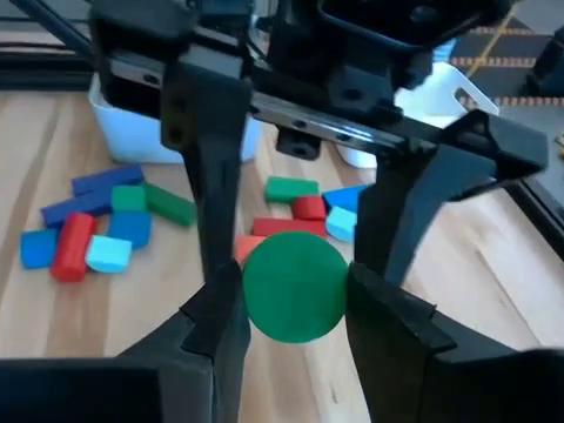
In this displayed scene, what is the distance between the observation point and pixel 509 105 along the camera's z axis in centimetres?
273.9

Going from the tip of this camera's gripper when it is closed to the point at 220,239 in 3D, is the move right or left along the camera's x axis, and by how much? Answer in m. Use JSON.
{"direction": "left", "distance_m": 0.027}

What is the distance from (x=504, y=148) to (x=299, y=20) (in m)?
0.100

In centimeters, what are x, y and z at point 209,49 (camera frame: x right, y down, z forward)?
(-2.6, -5.8, 13.5)

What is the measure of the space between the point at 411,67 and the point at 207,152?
0.309 ft

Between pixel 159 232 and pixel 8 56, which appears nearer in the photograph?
pixel 159 232

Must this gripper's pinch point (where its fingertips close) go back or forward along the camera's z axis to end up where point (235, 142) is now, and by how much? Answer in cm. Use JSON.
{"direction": "forward", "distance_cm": 3.1}

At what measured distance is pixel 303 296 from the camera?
10.0 cm

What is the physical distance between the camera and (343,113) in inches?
6.58

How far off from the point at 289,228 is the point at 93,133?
0.293 metres

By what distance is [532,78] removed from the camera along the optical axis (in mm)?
2930

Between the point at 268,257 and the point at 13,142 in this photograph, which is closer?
the point at 268,257

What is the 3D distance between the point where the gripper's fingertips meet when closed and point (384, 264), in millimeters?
64

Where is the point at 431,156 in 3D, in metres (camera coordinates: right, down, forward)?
(0.062, -0.023, 0.161)

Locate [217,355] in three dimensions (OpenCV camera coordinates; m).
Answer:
(-0.011, 0.025, 0.065)

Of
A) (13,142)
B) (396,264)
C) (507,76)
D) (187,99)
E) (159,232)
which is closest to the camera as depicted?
(187,99)

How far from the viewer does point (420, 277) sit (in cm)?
41.1

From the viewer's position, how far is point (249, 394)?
301mm

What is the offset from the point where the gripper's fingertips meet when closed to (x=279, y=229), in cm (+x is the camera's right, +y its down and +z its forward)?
(-0.7, 0.0, 29.7)

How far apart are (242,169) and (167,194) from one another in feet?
0.359

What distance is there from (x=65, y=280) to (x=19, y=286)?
0.133 ft

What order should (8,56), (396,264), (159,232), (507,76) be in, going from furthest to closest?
(507,76) → (8,56) → (159,232) → (396,264)

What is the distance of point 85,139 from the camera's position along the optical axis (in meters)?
0.476

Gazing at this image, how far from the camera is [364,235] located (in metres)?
0.188

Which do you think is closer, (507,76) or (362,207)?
(362,207)

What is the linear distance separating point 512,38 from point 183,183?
4.163m

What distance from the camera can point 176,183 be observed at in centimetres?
45.1
